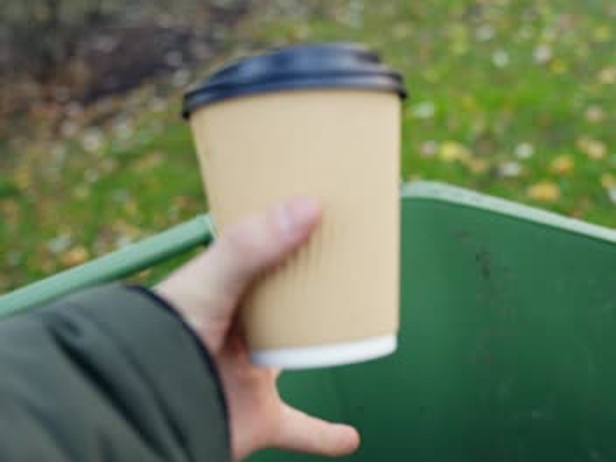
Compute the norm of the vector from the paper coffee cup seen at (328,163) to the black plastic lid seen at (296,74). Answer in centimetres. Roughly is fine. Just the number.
4
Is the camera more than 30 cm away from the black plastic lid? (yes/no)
Yes
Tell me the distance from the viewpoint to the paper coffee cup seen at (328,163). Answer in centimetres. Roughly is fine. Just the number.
47
